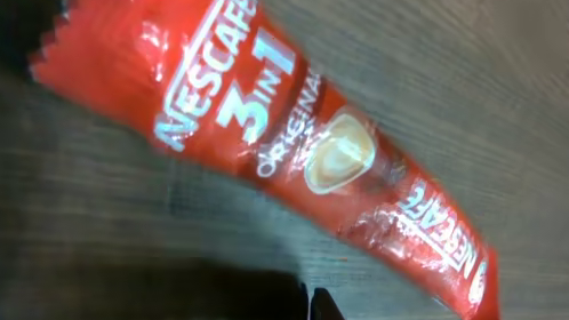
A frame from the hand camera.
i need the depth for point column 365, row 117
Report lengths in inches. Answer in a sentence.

The range from the camera to point column 365, row 117 is 3.4 inches.

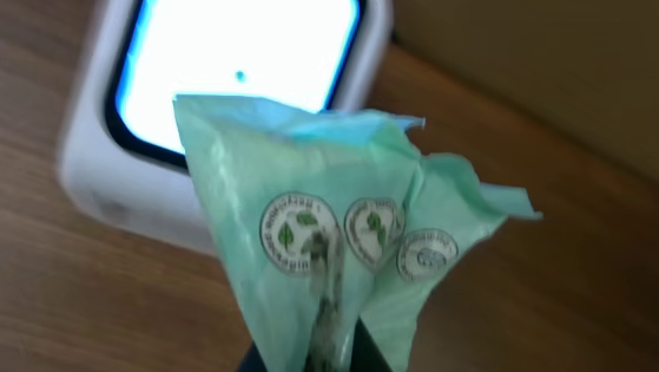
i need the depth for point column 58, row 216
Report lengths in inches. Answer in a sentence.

The range from the camera to point column 58, row 216 is 6.4 inches.

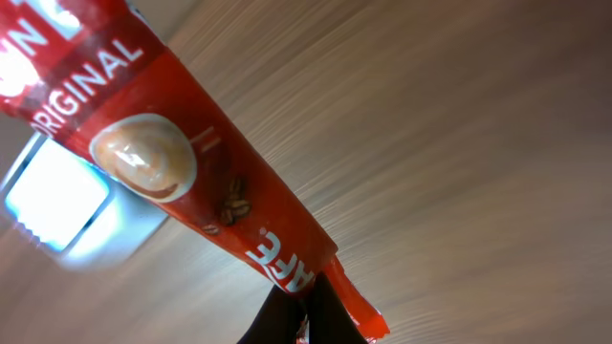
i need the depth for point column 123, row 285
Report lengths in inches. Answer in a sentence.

The range from the camera to point column 123, row 285 is 14.3 inches.

